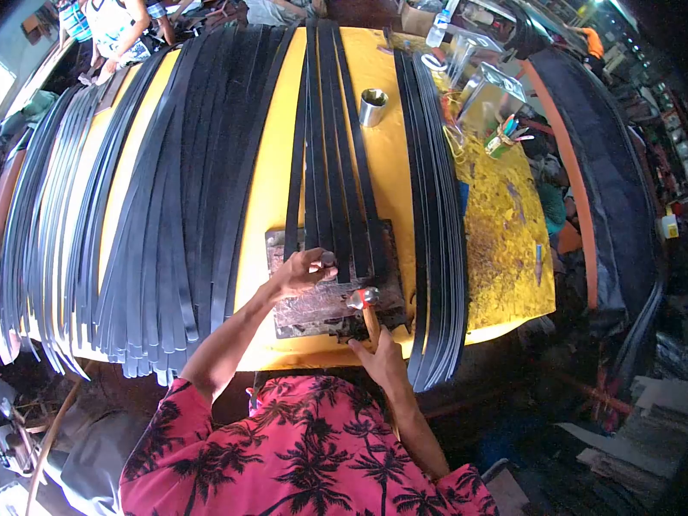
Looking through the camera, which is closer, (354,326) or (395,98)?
(354,326)

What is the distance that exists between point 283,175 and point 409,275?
0.40m

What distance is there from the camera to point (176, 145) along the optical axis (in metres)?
0.56

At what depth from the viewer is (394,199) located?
0.65 meters

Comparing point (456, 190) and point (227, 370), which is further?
point (456, 190)

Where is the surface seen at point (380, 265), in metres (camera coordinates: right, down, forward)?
(0.082, 0.017, 0.595)

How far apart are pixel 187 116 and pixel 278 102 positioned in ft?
0.90

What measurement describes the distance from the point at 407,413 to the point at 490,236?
530mm

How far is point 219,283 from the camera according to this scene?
0.56 meters

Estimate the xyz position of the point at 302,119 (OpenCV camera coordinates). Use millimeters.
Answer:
(-112, -398, 676)

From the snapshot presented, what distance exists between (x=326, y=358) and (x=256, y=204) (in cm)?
40.9

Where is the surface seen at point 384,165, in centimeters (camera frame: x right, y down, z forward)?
(11.0, -24.8, 67.2)

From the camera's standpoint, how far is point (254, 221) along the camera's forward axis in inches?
23.74

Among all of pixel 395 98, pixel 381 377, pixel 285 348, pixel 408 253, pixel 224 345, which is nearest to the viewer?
pixel 224 345

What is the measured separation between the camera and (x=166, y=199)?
0.53m

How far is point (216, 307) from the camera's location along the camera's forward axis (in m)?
0.55

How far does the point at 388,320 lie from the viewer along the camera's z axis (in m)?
0.58

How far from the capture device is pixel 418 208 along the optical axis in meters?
0.67

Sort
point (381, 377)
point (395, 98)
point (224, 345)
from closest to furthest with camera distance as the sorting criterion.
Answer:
1. point (224, 345)
2. point (381, 377)
3. point (395, 98)

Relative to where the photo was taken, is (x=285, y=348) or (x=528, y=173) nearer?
(x=285, y=348)

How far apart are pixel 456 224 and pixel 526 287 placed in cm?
30.6

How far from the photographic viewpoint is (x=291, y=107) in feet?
2.23

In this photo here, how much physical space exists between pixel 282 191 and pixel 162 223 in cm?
31.0
